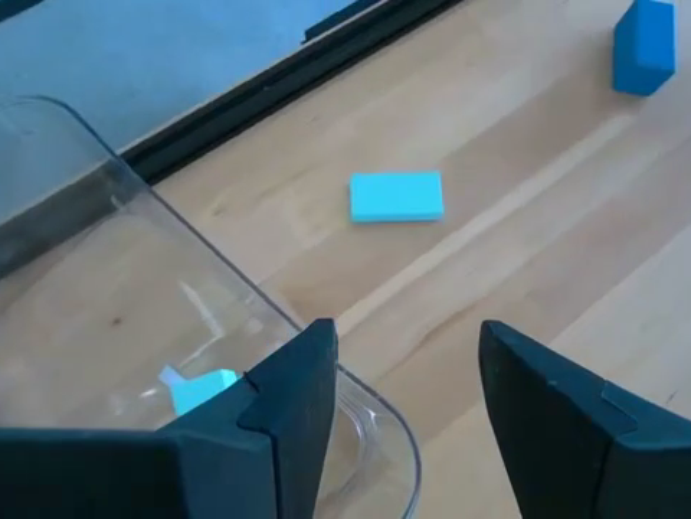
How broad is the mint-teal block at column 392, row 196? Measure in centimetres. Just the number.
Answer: 3.3
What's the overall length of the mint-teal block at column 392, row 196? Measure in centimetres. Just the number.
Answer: 6.2
